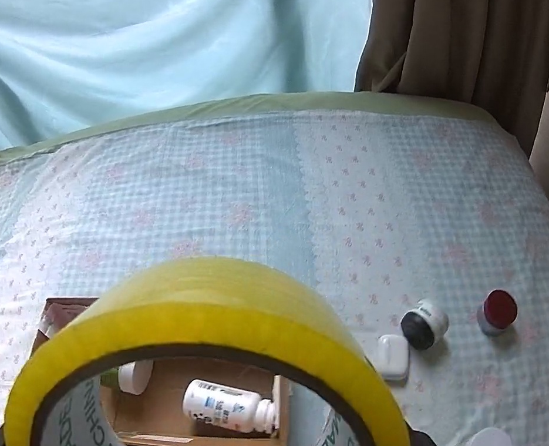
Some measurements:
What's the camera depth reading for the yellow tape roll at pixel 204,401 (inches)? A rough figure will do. 14 inches
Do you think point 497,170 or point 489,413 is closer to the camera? point 489,413
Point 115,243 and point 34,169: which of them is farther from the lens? point 34,169
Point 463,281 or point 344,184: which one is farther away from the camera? point 344,184
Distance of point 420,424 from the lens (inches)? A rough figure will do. 15 inches
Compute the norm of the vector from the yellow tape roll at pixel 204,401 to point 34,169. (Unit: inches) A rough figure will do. 28 inches
